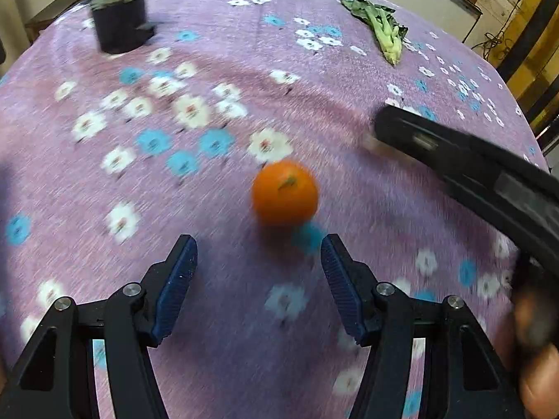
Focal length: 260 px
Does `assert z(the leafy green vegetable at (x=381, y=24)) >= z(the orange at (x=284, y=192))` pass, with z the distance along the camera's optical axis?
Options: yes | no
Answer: yes
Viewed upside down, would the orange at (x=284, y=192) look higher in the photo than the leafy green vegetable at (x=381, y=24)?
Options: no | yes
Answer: yes
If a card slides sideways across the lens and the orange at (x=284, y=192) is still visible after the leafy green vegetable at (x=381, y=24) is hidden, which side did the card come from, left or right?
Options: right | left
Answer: right
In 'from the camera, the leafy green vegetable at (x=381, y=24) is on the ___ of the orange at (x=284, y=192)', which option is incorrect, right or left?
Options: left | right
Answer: left
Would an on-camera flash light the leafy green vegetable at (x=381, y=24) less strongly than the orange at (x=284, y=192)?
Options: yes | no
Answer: yes
